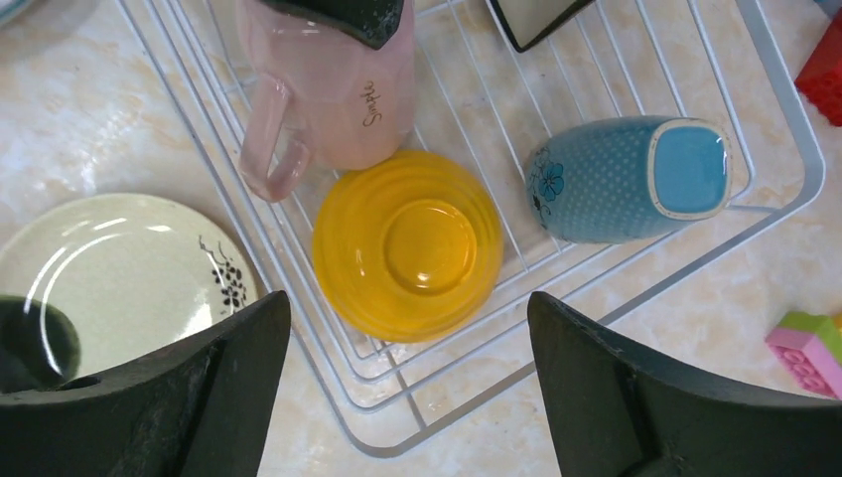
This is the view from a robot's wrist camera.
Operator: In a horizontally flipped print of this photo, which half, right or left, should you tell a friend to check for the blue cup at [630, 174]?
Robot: left
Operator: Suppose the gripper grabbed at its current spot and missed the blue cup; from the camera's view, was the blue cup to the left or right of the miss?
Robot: right
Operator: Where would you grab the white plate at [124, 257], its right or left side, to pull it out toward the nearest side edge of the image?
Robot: left
